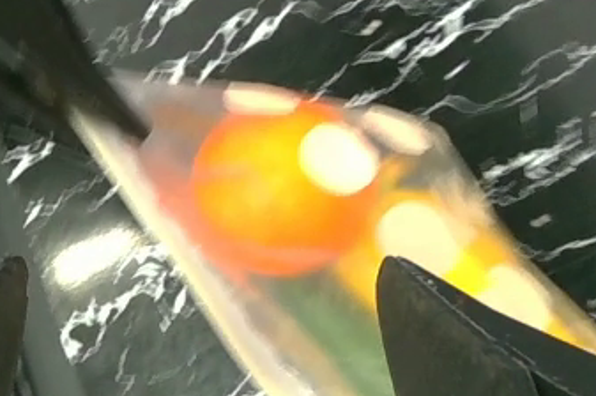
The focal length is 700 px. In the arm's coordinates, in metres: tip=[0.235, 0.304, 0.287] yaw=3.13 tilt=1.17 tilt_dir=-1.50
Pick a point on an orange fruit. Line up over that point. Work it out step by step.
Orange fruit: pixel (283, 181)
Spot straight below the gripper: (242, 301)
Gap right in the image: about 0.011 m
Gap up in the image: about 0.044 m
Image right, in the arm's axes = (cos(yaw), sin(yaw)) = (cos(3.13), sin(3.13)) = (-1.000, 0.012)
Image up, in the arm's axes = (-sin(yaw), cos(yaw)) = (-0.012, -1.000)
Move = gap right * image right + gap up * image up = 0.011 * (-1.000, 0.012) + 0.044 * (-0.012, -1.000) = (-0.012, -0.044) m
New position = tip + move = (0.235, 0.304) + (-0.012, -0.044) = (0.223, 0.260) m
Length of the move = sqrt((-0.012)^2 + (-0.044)^2) = 0.046 m
Lined up before moving (within 0.02 m)? 0.046 >= 0.02, so no
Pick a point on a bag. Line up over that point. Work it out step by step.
Bag: pixel (340, 317)
Spot straight below the gripper: (242, 301)
Gap right in the image: about 0.028 m
Gap up in the image: about -0.005 m
Image right, in the arm's axes = (cos(yaw), sin(yaw)) = (cos(3.13), sin(3.13)) = (-1.000, 0.012)
Image up, in the arm's axes = (-sin(yaw), cos(yaw)) = (-0.012, -1.000)
Move = gap right * image right + gap up * image up = 0.028 * (-1.000, 0.012) + (-0.005) * (-0.012, -1.000) = (-0.028, 0.005) m
New position = tip + move = (0.235, 0.304) + (-0.028, 0.005) = (0.207, 0.309) m
Length of the move = sqrt((-0.028)^2 + 0.005^2) = 0.028 m
Lined up before moving (within 0.02 m)? 0.028 >= 0.02, so no
